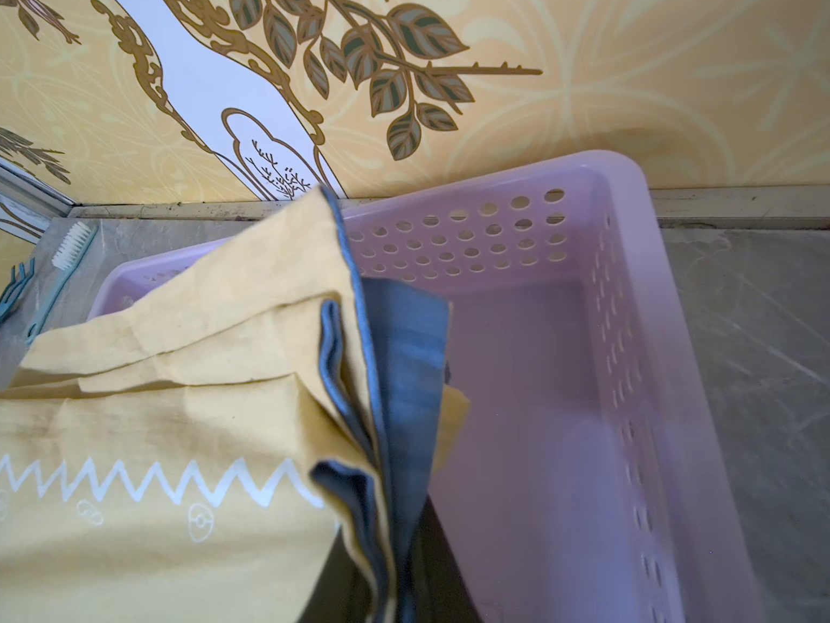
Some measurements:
How far does the TCP still need to travel forward to reach the level of the basket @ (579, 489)?
1) 6 centimetres
2) 12 centimetres
-> 1
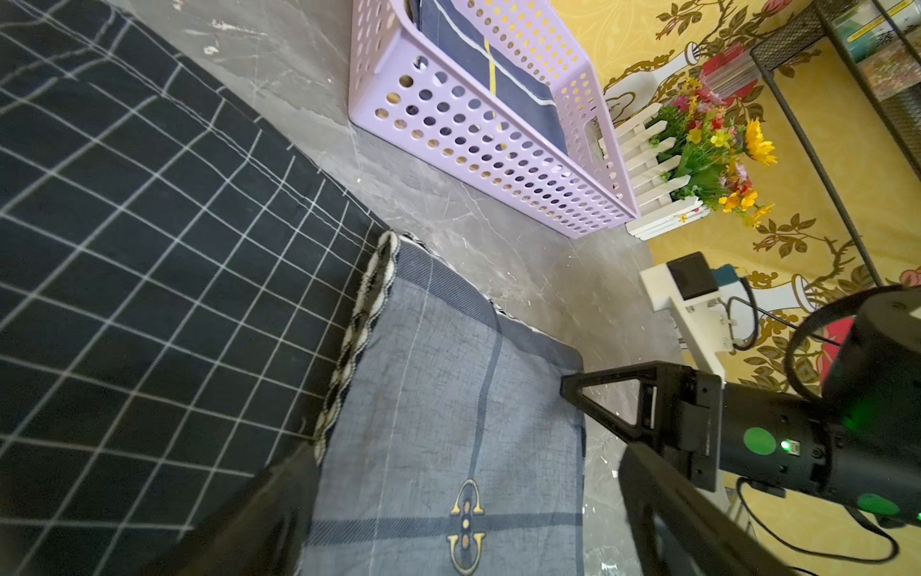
How far does the TCP still need to travel forward to reach the level of the basket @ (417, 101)?
1) 46 centimetres
2) 28 centimetres
3) 18 centimetres
-> 3
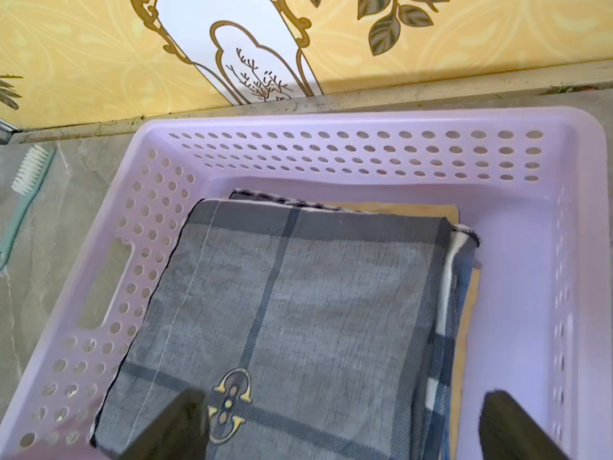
How far does the TCP still need to travel forward to reach the level of the grey plaid cloth @ (304, 309)?
1) 7 centimetres
2) 23 centimetres
3) 41 centimetres
4) 13 centimetres
-> 4
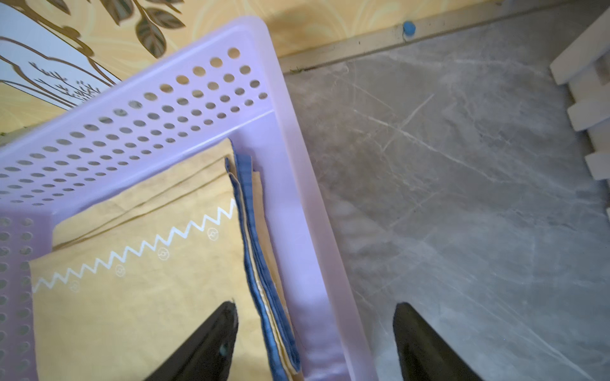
How far does the TCP still need to travel forward to reach the level of the basket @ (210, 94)?
1) 7 centimetres
2) 4 centimetres
3) 13 centimetres
4) 2 centimetres
-> 3
